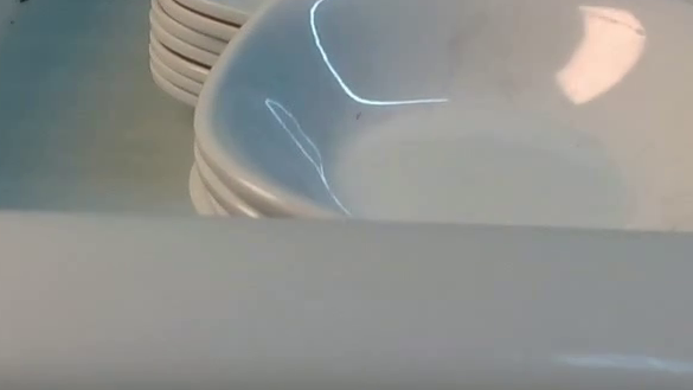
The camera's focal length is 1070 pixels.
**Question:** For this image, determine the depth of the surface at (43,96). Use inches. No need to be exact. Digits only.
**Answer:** 18

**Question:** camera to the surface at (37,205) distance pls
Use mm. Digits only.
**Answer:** 397

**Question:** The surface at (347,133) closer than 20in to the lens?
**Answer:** yes

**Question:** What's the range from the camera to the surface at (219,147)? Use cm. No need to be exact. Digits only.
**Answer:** 20

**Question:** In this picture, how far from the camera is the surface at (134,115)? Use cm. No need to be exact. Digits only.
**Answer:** 45

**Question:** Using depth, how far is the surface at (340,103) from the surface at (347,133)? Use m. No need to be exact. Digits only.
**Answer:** 0.01

